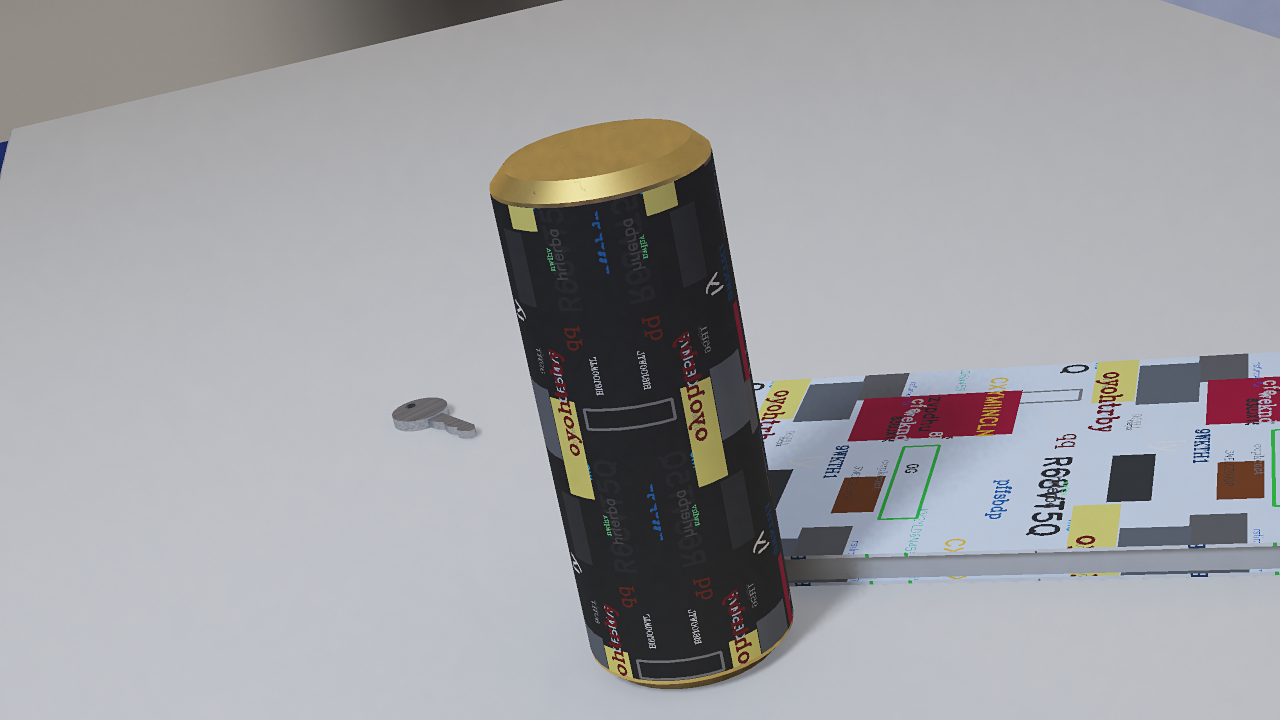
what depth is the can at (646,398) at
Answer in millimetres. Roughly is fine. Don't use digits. four hundred fifty-nine millimetres
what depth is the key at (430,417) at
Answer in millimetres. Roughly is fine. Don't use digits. six hundred seventy-eight millimetres
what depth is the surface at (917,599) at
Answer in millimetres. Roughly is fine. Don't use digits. five hundred twelve millimetres
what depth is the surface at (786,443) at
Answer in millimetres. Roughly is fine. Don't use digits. five hundred ninety-three millimetres
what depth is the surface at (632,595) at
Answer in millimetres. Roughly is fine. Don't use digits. four hundred eighty-one millimetres
